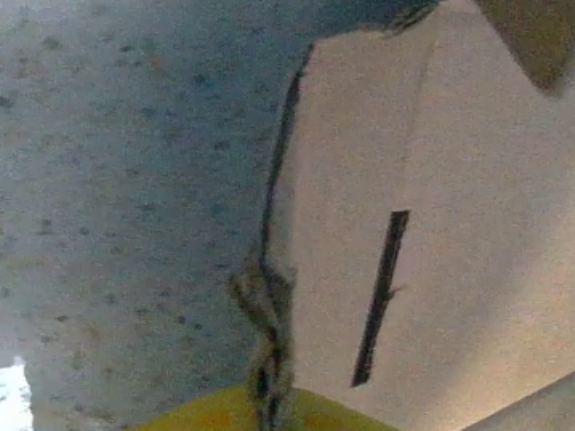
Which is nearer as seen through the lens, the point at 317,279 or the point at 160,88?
the point at 160,88

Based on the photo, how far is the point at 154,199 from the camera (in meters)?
0.138

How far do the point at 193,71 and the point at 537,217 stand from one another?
13.3 cm

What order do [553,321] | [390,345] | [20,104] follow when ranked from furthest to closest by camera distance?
[553,321], [390,345], [20,104]

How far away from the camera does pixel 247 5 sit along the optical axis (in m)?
0.136

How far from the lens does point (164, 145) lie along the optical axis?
0.135m

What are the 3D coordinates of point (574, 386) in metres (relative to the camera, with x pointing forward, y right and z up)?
(0.276, 0.123, -0.074)

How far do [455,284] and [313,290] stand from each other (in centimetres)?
5.7

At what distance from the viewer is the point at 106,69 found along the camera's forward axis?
0.123 metres

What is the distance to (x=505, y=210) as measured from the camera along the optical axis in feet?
0.659

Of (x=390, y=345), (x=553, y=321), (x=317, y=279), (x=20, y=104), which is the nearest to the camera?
(x=20, y=104)

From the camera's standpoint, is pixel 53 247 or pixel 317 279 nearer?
pixel 53 247

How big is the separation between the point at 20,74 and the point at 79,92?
1.2 cm

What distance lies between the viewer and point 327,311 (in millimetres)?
174

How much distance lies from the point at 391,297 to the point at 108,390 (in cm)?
8.5

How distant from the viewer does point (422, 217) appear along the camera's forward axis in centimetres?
18.2

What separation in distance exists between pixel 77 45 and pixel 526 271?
0.551ft

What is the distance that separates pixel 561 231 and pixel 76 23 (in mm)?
177

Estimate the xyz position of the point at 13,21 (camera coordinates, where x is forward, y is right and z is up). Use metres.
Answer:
(0.110, -0.050, 0.035)

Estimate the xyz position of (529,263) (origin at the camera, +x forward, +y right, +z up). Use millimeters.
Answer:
(219, 83, -16)

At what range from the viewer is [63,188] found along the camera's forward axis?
0.411 feet

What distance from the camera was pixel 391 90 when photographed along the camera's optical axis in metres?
0.159

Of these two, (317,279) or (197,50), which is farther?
(317,279)
